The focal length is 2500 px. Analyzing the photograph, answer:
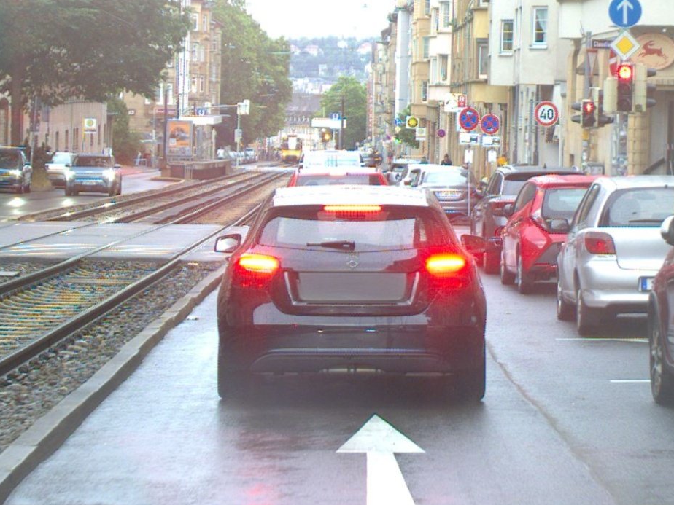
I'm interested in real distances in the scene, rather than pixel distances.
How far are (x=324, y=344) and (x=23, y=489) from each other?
4.11 m

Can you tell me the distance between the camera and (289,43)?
618 inches

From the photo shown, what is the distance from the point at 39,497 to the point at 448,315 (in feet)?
14.8

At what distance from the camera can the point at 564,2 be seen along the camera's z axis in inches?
3087

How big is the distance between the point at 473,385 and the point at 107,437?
2746 millimetres

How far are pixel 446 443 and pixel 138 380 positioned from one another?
4092 millimetres

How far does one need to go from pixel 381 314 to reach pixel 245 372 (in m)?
0.92

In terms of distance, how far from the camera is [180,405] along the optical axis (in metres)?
16.0

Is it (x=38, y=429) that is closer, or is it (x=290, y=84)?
(x=38, y=429)

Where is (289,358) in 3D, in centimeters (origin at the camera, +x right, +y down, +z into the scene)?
(-29, 66, 1562)

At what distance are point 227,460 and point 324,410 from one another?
8.31 feet

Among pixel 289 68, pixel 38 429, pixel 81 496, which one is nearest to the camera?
pixel 81 496

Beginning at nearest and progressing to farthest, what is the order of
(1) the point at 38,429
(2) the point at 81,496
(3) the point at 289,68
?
1. (2) the point at 81,496
2. (1) the point at 38,429
3. (3) the point at 289,68

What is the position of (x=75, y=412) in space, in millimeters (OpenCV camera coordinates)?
(-1589, 969, 15230)

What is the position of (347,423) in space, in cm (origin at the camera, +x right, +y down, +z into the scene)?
(7, 106, 1564)

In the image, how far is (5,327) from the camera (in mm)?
25049

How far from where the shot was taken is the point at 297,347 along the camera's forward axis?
1570 cm

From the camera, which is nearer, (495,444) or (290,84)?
(495,444)

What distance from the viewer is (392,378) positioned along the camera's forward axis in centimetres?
1586

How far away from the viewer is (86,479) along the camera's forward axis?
12.6 m

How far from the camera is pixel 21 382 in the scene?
1771 cm

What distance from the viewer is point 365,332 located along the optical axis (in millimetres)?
15664
